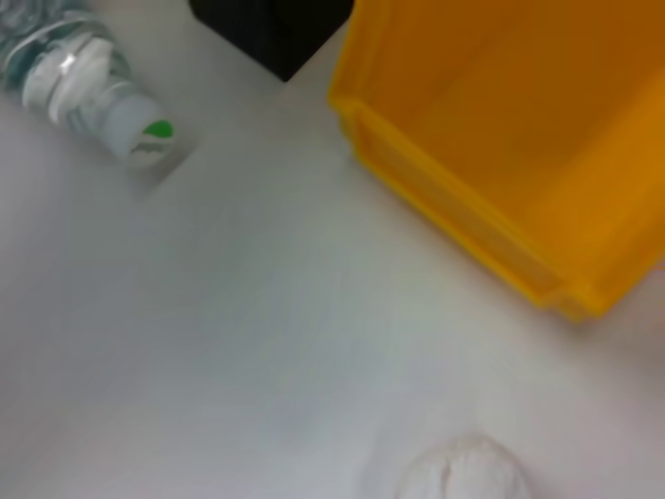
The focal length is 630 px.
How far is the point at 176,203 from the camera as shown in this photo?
12.58 inches

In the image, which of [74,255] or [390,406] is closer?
[390,406]

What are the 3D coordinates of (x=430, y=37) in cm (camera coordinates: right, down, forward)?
(4.1, -9.7, 28.8)

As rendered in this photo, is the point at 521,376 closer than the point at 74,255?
Yes

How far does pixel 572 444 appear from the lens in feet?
0.877

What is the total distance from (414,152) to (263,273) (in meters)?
0.099

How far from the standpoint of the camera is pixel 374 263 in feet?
0.987

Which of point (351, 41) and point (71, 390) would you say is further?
point (71, 390)

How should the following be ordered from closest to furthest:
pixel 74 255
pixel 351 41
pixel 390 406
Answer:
pixel 351 41 → pixel 390 406 → pixel 74 255

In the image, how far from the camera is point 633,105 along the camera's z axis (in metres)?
0.318

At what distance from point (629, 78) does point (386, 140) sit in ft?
0.493

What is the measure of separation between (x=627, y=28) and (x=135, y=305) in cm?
28.7

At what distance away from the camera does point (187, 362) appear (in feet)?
0.953

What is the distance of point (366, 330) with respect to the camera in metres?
0.290

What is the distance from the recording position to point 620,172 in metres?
0.306

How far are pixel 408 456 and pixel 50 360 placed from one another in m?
0.170

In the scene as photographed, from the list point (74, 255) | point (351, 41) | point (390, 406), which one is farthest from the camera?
point (74, 255)

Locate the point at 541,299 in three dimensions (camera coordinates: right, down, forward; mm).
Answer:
(81, 20, 254)

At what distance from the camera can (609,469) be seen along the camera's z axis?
0.263m

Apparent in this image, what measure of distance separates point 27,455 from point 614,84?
0.331 metres

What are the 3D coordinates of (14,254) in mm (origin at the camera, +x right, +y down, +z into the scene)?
(-162, 2, 316)

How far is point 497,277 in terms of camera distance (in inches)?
11.58

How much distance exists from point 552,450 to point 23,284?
25.6 centimetres
